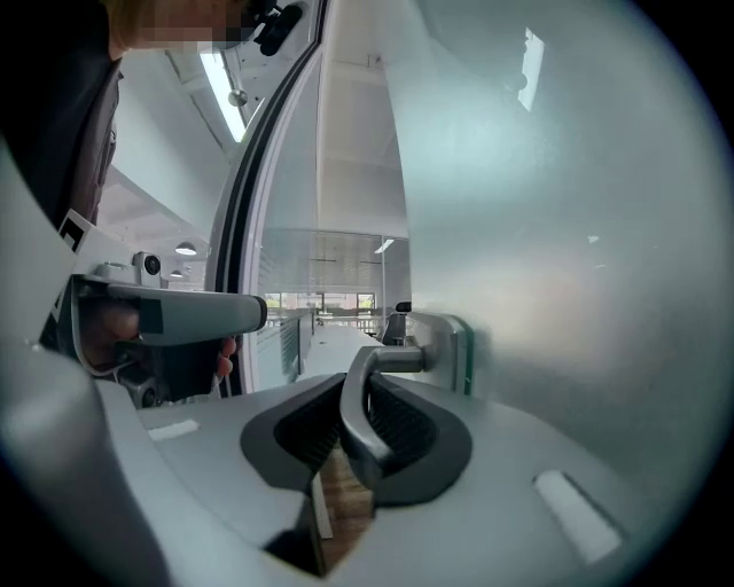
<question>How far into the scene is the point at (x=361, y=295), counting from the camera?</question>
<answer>About 3.22 m.</answer>
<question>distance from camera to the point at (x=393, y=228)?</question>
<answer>About 3.26 m.</answer>
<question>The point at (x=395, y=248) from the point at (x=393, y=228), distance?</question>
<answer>About 0.39 m.</answer>
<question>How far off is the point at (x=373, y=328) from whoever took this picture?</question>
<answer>About 3.22 m.</answer>
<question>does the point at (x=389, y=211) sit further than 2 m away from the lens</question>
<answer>Yep.</answer>
